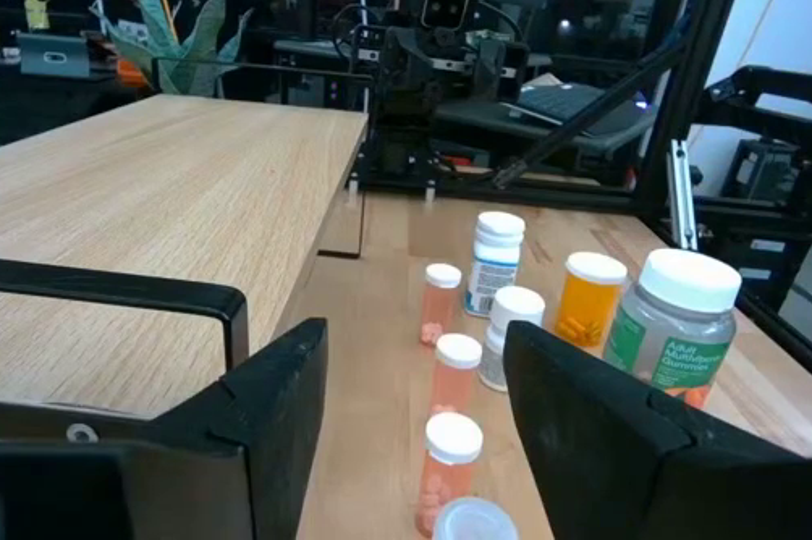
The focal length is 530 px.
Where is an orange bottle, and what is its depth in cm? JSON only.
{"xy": [452, 429], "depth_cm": 24.9}
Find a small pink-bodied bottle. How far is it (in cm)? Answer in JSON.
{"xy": [440, 274], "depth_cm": 40.0}
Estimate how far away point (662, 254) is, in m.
0.325
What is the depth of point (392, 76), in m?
0.547
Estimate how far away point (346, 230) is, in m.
0.639
